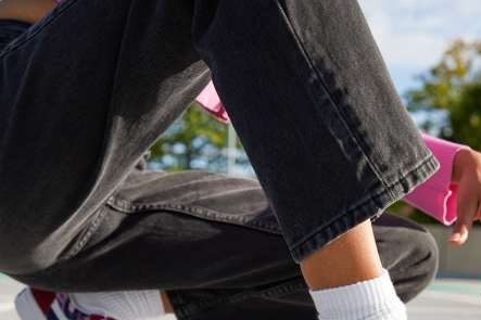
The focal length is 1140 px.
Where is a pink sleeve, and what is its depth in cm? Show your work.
Location: (439, 183)
Edges: (434, 217), (443, 139)
Span in pixels = sqrt((443 - 434)^2 + (217 - 139)^2) = 79 px
Physical span: about 8.5 cm
Depth = focal length * physical span / span in pixels = 1140 * 8.5 / 79 = 122.7 cm
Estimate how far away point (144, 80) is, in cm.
111.4
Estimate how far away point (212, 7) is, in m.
1.031
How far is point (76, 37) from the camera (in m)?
1.103
